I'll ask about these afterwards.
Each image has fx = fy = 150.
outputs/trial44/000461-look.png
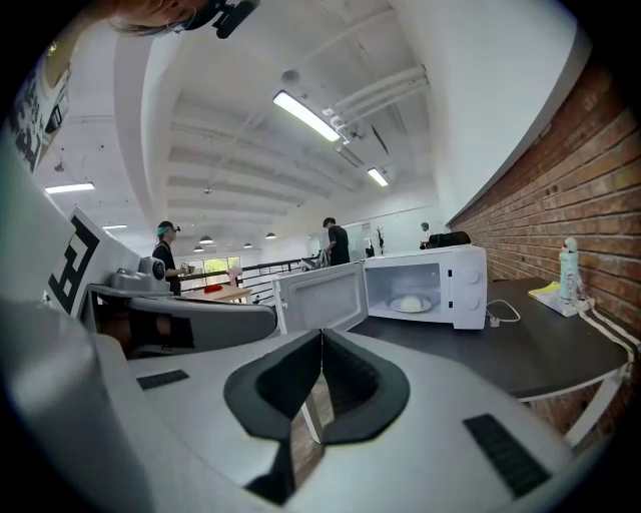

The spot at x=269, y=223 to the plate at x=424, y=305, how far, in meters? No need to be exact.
Between the spot at x=269, y=223 and the plate at x=424, y=305, the distance is 6.0 meters.
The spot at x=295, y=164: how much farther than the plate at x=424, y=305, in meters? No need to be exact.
The spot at x=295, y=164 sits deeper in the scene than the plate at x=424, y=305, by 2.9 meters.
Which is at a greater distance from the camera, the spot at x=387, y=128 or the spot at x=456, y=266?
Of the spot at x=387, y=128 and the spot at x=456, y=266, the one with the larger depth is the spot at x=387, y=128.
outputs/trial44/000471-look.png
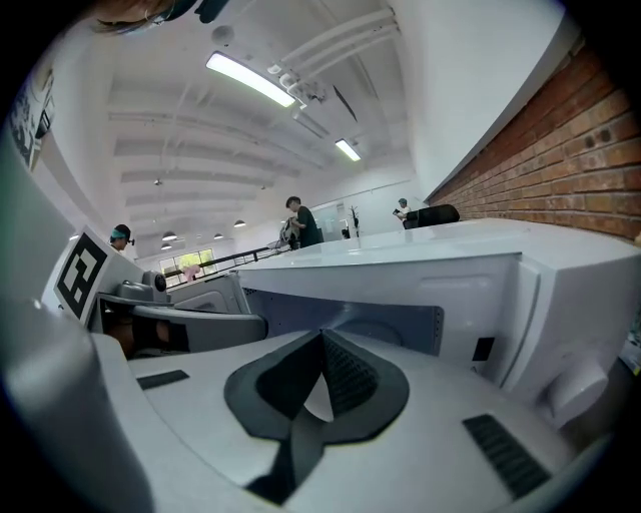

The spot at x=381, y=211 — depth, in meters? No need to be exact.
The distance from the camera to the spot at x=381, y=211 is 4.1 meters.
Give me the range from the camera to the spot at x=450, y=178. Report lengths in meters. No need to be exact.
The spot at x=450, y=178 appears at a camera distance of 1.3 meters.
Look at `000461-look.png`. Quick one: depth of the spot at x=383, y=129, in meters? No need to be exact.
Relative to the camera, the spot at x=383, y=129 sits at a depth of 2.2 meters.
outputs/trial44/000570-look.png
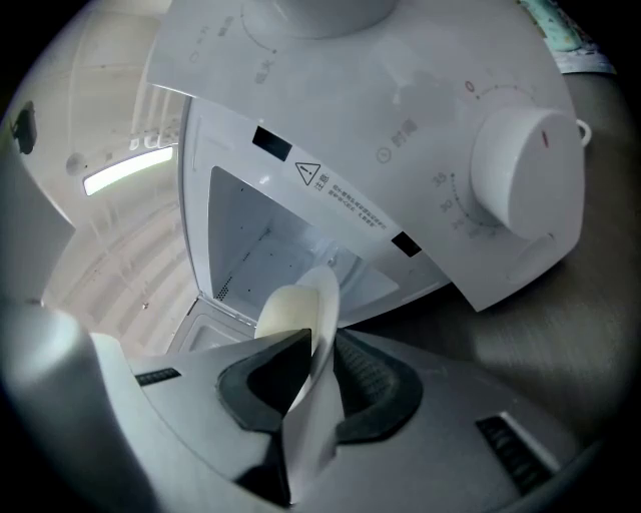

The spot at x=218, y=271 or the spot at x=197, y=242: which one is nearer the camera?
Between the spot at x=218, y=271 and the spot at x=197, y=242, the lens is nearest to the spot at x=197, y=242.
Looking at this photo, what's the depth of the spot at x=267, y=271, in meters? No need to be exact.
The distance from the camera to the spot at x=267, y=271 is 0.4 meters.
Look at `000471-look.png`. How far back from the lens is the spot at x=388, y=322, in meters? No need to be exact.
Relative to the camera, the spot at x=388, y=322 sits at a depth of 0.3 meters.
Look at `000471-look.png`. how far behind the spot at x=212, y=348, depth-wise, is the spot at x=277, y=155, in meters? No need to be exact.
Relative to the spot at x=212, y=348, the spot at x=277, y=155 is further back by 3.5 meters.
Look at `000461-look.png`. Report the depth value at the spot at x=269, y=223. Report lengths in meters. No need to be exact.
From the lens, the spot at x=269, y=223 is about 5.7 meters away.
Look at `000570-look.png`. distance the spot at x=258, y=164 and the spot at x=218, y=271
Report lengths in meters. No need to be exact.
The real-world distance between the spot at x=258, y=164 and the spot at x=218, y=271 is approximately 0.2 meters.
